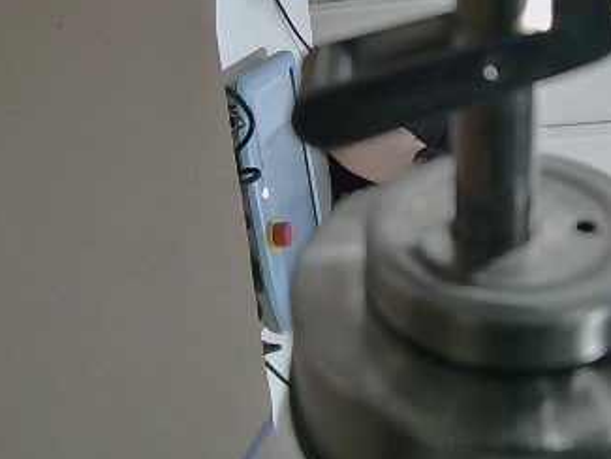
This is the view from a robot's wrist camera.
- Euclidean distance the surface at <551, 192> to the surface at <237, 301>: 0.504 m
- Euclidean distance the surface at <128, 234> to the surface at <519, 2>: 0.384 m
- 3D distance between the surface at <179, 339> and the surface at <200, 53>: 0.199 m
